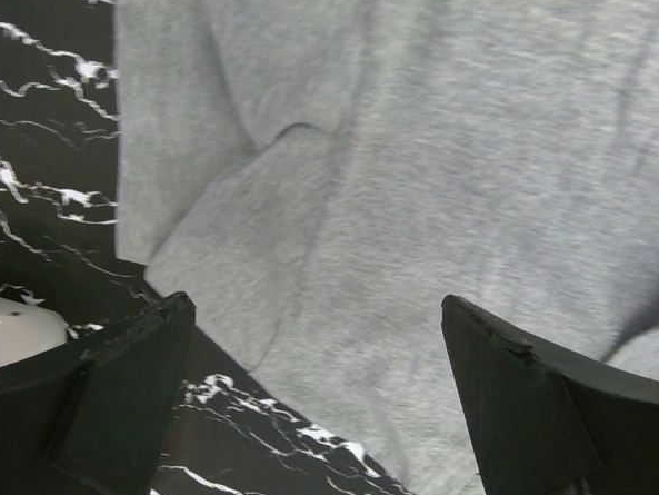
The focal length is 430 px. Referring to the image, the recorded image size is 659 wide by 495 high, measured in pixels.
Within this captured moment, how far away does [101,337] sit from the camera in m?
0.099

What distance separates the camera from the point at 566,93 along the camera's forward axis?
0.532 feet

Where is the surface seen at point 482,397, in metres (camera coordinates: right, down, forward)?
(0.041, 0.040, 0.115)

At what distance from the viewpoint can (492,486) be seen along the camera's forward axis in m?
0.107

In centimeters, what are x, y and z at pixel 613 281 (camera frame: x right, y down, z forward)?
(12.4, 1.5, 18.9)

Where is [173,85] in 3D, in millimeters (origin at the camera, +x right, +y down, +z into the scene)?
(-68, -71, 188)

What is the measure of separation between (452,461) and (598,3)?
230 mm

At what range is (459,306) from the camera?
5.32 inches

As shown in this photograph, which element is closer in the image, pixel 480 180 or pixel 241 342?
pixel 480 180

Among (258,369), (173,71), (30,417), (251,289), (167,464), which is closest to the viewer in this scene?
(30,417)

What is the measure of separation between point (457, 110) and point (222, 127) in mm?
100

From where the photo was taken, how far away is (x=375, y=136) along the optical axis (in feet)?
0.597

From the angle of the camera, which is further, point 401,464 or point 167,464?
point 167,464

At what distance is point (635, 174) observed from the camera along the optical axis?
169mm

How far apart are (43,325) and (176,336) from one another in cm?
16.2

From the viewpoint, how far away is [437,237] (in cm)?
19.6

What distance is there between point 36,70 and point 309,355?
19.2 cm

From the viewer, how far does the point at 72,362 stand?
84 mm

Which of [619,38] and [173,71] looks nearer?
[619,38]

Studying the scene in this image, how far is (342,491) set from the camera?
279 millimetres

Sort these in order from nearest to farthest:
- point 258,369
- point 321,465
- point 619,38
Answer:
1. point 619,38
2. point 258,369
3. point 321,465

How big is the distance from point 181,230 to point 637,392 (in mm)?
197

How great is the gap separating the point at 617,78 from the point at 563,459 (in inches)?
5.60
